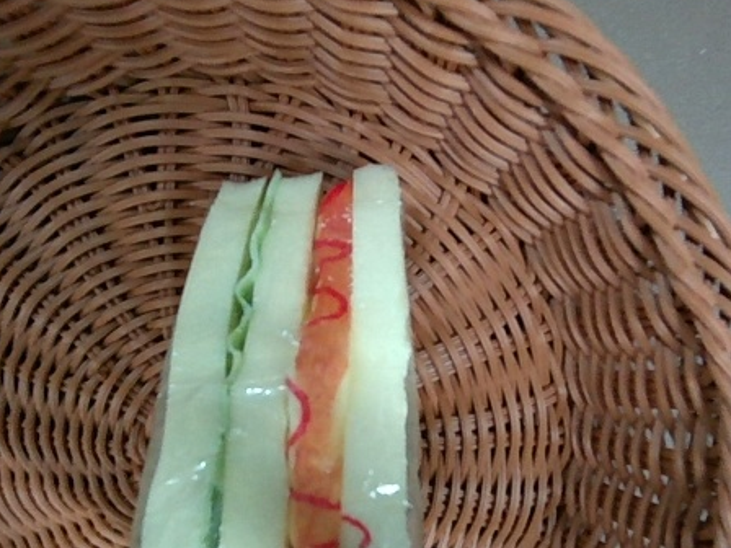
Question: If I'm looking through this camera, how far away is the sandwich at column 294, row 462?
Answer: 11.3 cm.

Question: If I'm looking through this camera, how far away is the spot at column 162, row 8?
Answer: 16.1 cm.

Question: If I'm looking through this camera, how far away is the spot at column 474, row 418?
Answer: 19.6 cm.

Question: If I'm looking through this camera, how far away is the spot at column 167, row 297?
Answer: 19.8 cm.

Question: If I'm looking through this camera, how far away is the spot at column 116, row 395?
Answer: 20.3 cm.

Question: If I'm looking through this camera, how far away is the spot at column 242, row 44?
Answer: 16.9 cm.

